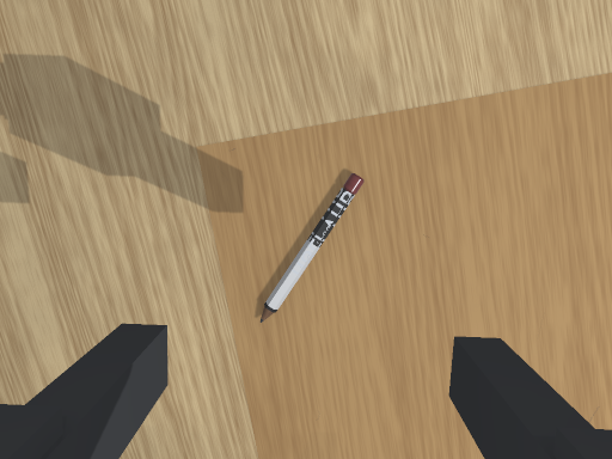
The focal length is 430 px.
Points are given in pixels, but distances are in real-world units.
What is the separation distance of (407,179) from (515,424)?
0.161 metres

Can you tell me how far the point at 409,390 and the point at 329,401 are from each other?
0.047m

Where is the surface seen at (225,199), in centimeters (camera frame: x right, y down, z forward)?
(-4.5, -1.7, 24.2)

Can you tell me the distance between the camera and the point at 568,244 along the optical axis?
23.8 centimetres

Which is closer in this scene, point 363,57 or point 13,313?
point 363,57

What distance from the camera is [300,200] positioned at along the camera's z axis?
9.47 inches

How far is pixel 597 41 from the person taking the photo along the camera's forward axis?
224 mm

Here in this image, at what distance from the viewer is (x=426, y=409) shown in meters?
0.254

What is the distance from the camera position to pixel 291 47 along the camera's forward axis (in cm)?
23.0

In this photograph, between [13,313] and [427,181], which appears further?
[13,313]

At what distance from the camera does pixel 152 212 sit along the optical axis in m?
0.245

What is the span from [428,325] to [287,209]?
10.4 cm

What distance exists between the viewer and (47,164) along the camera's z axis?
24.4 cm

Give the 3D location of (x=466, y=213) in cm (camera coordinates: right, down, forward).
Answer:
(8.8, -0.9, 23.8)

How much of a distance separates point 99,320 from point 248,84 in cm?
16.1

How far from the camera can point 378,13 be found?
226 mm

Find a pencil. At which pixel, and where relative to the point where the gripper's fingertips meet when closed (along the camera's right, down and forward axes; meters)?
(312,245), offset (0.003, -0.032, 0.102)

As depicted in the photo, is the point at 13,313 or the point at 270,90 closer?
the point at 270,90
